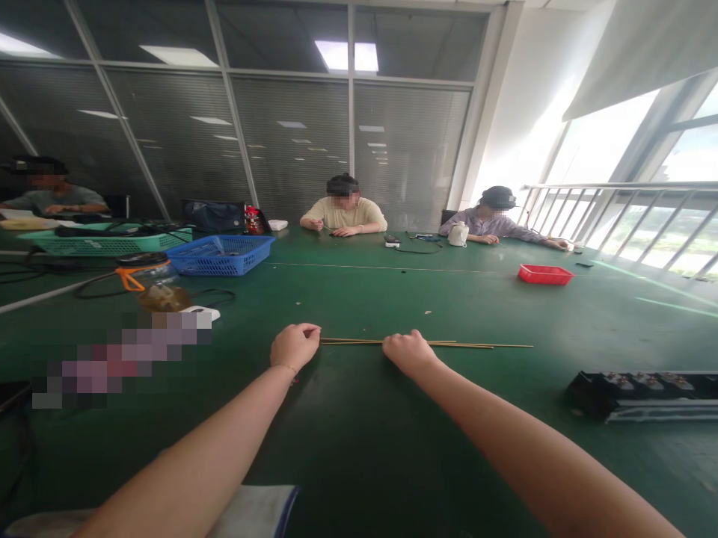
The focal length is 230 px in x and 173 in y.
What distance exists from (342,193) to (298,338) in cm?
137.9

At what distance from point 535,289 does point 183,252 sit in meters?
1.229

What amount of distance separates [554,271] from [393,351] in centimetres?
79.0

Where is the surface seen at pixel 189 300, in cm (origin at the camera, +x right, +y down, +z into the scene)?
(-38.1, 9.8, 59.3)

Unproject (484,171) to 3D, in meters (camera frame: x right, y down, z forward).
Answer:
(1.268, -1.298, 2.239)

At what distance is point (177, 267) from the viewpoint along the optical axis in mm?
844

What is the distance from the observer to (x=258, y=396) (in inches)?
11.84

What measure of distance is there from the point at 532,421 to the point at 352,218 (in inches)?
66.70

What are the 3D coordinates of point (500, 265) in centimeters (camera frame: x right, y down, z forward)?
(61.5, -2.3, 94.8)

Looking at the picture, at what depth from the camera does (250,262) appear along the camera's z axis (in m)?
0.853

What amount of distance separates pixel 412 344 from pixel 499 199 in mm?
1447

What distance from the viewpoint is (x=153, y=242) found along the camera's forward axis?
98.9 cm

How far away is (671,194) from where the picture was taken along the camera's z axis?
101.5 cm

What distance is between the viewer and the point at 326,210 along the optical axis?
170.1 cm

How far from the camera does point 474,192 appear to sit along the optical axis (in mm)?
2331

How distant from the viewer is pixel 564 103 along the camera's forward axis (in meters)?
1.730

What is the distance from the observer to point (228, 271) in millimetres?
800

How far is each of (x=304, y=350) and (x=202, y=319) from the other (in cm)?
23.4
